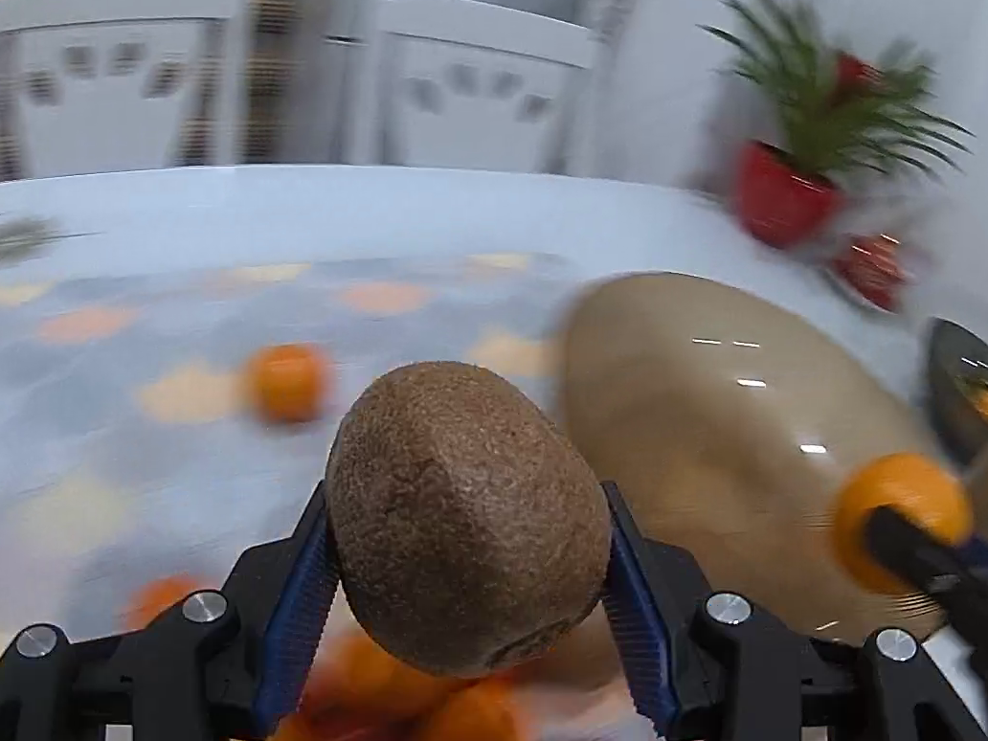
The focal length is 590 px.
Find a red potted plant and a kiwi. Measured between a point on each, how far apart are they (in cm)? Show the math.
Red potted plant: pixel (844, 113), depth ≈ 57.3 cm
Kiwi: pixel (466, 514), depth ≈ 8.1 cm
Gap in the image plane ≈ 55.7 cm
Depth gap = 57.3 − 8.1 = 49.2 cm
Total distance = √(gap in the image plane² + depth gap²) = √(55.7² + 49.2²) = 74.3 cm
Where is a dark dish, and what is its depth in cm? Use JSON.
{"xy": [967, 397], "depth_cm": 39.6}
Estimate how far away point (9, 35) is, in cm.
49.6
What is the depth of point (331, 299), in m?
0.377
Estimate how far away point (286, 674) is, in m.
0.070
